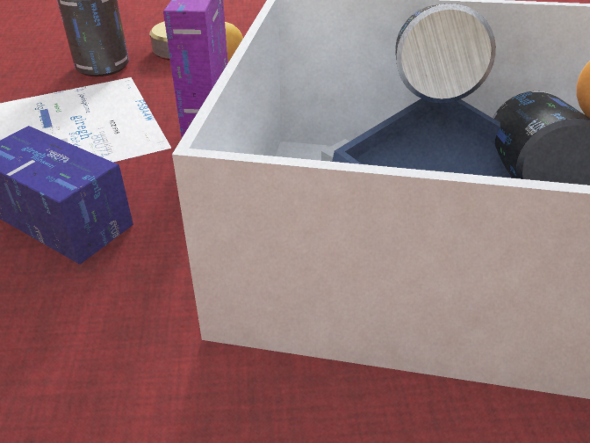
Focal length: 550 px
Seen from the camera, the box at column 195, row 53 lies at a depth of 52 centimetres.
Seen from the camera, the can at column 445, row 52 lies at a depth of 43 centimetres.
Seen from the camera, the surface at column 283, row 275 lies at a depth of 36 centimetres.
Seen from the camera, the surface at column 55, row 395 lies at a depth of 38 centimetres.
